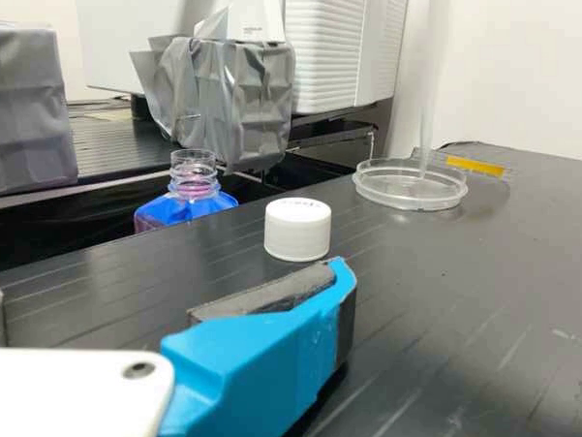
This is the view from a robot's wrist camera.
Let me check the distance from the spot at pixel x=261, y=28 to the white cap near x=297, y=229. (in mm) About 264 mm
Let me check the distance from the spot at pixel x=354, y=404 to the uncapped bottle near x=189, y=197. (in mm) About 213 mm
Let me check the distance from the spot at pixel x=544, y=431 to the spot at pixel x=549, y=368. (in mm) About 35 mm
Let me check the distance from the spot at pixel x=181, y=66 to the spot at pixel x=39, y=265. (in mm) About 280 mm
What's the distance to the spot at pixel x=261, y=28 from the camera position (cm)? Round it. About 41 cm
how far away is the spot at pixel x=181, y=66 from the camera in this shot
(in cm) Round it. About 44 cm
